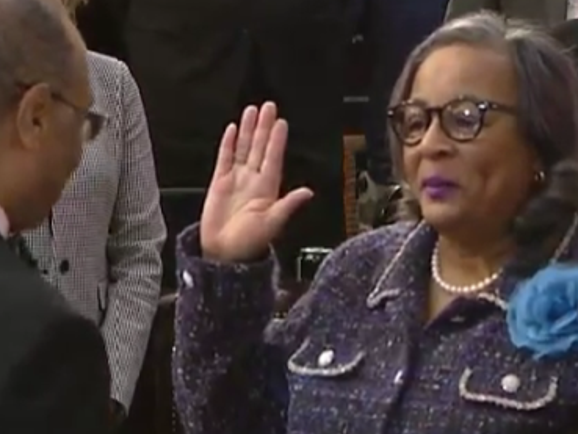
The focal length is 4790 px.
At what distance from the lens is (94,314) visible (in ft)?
27.5

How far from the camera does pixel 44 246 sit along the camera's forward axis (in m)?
8.26

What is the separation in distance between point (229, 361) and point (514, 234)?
0.43 m

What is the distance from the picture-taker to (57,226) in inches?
325

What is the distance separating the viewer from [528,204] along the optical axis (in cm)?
650

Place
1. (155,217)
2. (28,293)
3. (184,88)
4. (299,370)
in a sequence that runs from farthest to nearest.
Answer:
(184,88), (155,217), (299,370), (28,293)

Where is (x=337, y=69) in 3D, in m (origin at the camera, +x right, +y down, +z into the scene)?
(0.12, -0.37, 12.01)

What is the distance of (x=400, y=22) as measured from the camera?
12.8 m

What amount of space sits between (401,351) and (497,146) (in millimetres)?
347

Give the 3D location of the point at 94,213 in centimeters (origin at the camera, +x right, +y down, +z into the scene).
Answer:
(-34, -1, 833)

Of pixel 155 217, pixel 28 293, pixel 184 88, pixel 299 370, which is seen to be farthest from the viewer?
pixel 184 88

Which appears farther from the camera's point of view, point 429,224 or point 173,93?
point 173,93

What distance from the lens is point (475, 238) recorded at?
257 inches

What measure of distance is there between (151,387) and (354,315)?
2548 mm

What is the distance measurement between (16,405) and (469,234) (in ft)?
5.83

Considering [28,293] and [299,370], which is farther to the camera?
[299,370]

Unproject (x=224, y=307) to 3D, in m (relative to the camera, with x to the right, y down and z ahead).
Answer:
(-0.09, 0.12, 6.47)

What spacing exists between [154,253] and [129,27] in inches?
137

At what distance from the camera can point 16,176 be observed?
5.27m

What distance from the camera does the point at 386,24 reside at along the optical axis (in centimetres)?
1286

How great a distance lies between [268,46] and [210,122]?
0.24 m

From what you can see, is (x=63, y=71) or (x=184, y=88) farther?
(x=184, y=88)

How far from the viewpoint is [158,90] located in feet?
38.7
